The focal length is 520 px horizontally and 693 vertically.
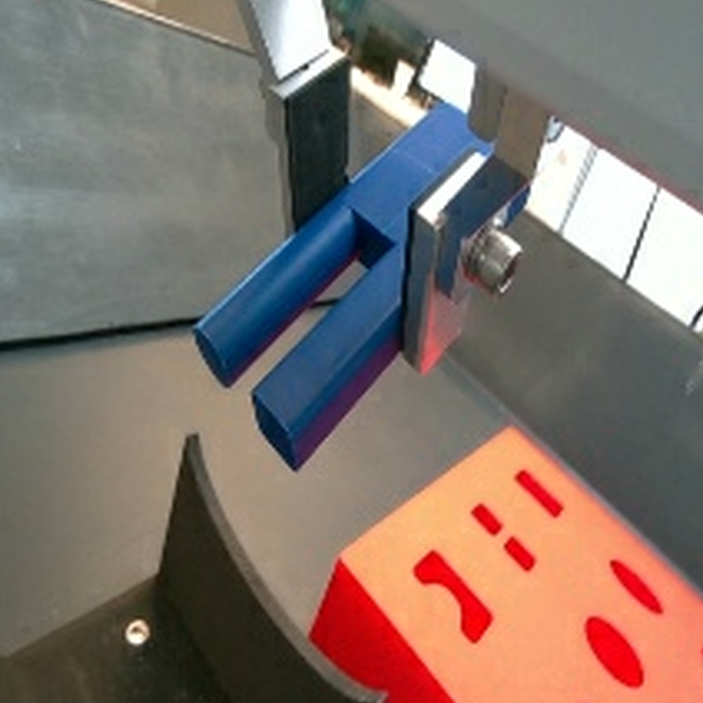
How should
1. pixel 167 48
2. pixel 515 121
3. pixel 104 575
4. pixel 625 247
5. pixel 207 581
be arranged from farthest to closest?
1. pixel 625 247
2. pixel 167 48
3. pixel 104 575
4. pixel 207 581
5. pixel 515 121

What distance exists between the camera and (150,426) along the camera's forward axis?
1.116 feet

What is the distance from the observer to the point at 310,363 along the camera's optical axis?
0.121 meters

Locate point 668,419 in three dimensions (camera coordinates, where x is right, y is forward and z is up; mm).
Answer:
(305, 497, -49)

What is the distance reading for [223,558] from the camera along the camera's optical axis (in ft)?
0.729

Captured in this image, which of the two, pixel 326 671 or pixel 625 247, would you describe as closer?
pixel 326 671

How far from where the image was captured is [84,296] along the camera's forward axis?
1.216 ft

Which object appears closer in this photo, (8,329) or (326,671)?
(326,671)

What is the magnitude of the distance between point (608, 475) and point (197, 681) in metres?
0.440

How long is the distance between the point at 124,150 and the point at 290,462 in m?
0.369

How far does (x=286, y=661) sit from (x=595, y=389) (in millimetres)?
434

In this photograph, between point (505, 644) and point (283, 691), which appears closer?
point (283, 691)

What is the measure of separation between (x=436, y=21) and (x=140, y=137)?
0.411 m

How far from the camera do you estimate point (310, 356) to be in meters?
0.122

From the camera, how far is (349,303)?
0.424ft

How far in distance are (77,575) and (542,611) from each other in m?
0.247

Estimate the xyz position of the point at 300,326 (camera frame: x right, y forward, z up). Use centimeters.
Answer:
(-5.2, 52.0, 1.8)

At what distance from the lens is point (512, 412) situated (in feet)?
1.883

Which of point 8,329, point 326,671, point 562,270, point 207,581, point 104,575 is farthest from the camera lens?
point 562,270

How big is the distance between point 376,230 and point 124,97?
1.200 ft

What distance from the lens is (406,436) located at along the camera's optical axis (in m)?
0.458

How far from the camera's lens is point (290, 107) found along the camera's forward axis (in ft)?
0.416

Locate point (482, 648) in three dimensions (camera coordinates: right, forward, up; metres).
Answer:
(0.064, 0.250, -0.109)
